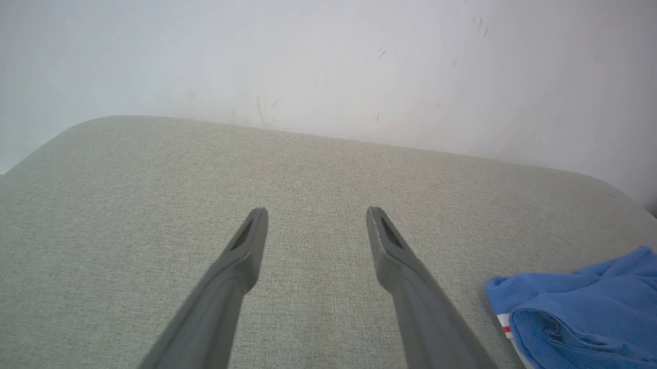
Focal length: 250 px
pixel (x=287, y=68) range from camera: 511 mm.
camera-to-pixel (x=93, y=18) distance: 448 mm.
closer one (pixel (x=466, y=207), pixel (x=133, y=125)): Pixel (x=466, y=207).
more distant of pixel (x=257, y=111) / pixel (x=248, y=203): Pixel (x=257, y=111).
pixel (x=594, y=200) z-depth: 425 mm.
